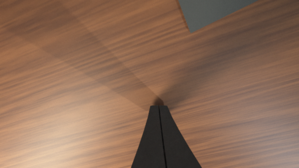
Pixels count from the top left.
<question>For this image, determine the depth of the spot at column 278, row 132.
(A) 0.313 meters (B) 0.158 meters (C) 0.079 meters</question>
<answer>B</answer>
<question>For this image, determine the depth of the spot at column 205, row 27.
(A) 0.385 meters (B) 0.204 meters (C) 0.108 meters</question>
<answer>C</answer>
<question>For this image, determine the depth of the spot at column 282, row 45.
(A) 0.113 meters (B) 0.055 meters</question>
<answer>A</answer>
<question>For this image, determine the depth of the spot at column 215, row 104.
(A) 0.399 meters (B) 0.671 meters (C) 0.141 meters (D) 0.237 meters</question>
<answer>C</answer>
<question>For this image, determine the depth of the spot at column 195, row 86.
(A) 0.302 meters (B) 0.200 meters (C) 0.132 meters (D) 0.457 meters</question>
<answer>C</answer>
